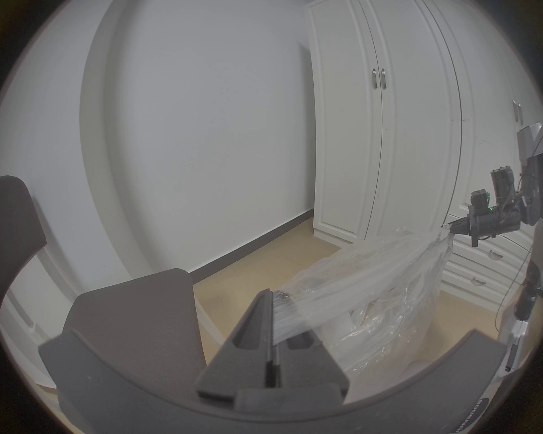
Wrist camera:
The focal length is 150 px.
1. For my depth test, please say which of the spot at x=249, y=277 and the spot at x=196, y=97 is the farther object.
A: the spot at x=196, y=97 B: the spot at x=249, y=277
B: the spot at x=249, y=277
2. How far is the spot at x=249, y=148 from me, looking through this camera?
A: 40.5 centimetres B: 77.6 centimetres
B: 77.6 centimetres
3. Find the depth of the spot at x=359, y=204.
A: 42.7 centimetres B: 144.7 centimetres C: 23.2 centimetres D: 78.6 centimetres
D: 78.6 centimetres
4. i need the depth for the spot at x=161, y=243
A: 31.8 centimetres B: 110.5 centimetres C: 59.3 centimetres D: 17.1 centimetres
C: 59.3 centimetres
5. How far away does the spot at x=317, y=225 sit from the point where this was shot?
A: 58.0 centimetres B: 108.5 centimetres
B: 108.5 centimetres
6. How far off is the spot at x=230, y=287 from whoever took this picture?
A: 47.7 centimetres B: 75.4 centimetres C: 188.3 centimetres D: 119.1 centimetres
B: 75.4 centimetres
7. If you measured straight from the spot at x=249, y=277 to the spot at x=249, y=148 with a ruler, what would you get?
A: 74.5 centimetres B: 31.4 centimetres C: 48.4 centimetres
A: 74.5 centimetres
